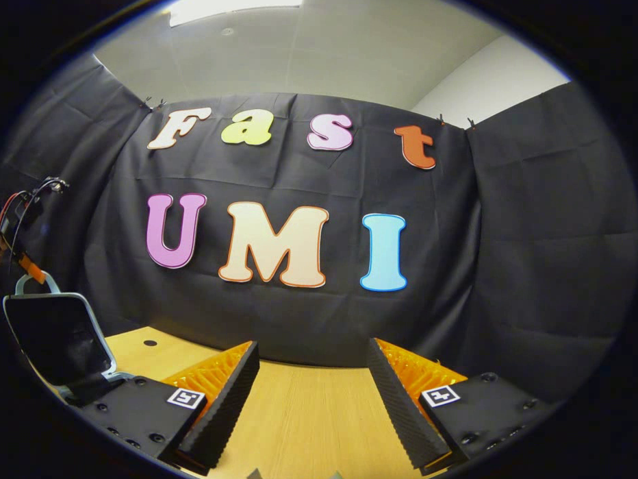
When the surface at (261, 312) and the surface at (361, 151) are compared by distance to the camera, the closer is the surface at (261, 312).
The depth of the surface at (316, 175) is 30.8 inches.
In the real scene, the surface at (367, 305) and the surface at (316, 175) are separated by 22.0 inches, point to point.
From where the picture was taken, the surface at (151, 138) is about 29.3 inches away.
The camera sees the surface at (249, 181) at a depth of 29.4 inches.
The range from the camera to the surface at (341, 358) is 26.5 inches.
A straight line from the surface at (261, 312) to the surface at (249, 181) would be 20.6 inches long.
The distance from the camera to the surface at (367, 305) comes out to 27.9 inches.
